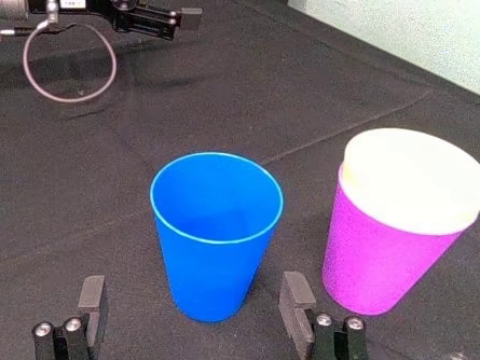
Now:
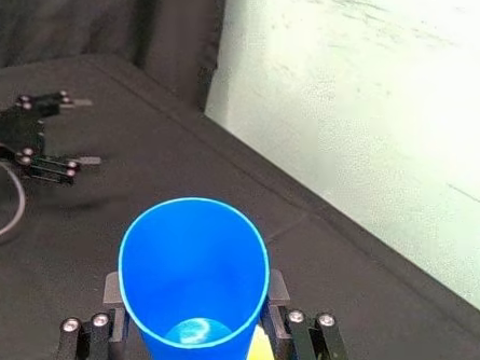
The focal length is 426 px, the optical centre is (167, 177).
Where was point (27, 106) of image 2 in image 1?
out of view
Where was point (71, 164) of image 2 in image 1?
[173, 13]
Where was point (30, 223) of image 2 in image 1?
[124, 95]
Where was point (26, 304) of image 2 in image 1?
[127, 163]
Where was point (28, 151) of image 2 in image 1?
out of view
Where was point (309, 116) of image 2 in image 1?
[403, 21]
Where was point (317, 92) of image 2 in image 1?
out of view
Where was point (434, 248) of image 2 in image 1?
out of view
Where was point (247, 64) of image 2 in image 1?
out of view
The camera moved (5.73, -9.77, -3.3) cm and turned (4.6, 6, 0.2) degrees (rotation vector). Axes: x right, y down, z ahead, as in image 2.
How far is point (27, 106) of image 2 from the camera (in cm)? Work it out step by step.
In image 1: out of view, so can't triangulate
Depth ≈ 42.9 cm
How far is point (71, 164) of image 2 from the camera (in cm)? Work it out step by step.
In image 1: (173, 13)
Lens distortion: small
Corrected for the turn = (173, 13) rotated by (-4.6, -6, -0.2) degrees = (128, 51)
Disparity in y = 51 − 164 = -113 px
Pixels from centre = 51 − 177 = -126 px
Depth = (focal length × move down − pixels from centre × move ahead) ÷ disparity = (426 × (-9.77) − (-126) × (-3.3)) ÷ (-113) = (-4162.02 − 415.8) ÷ (-113) = -4577.82 ÷ (-113) = 40.5 cm
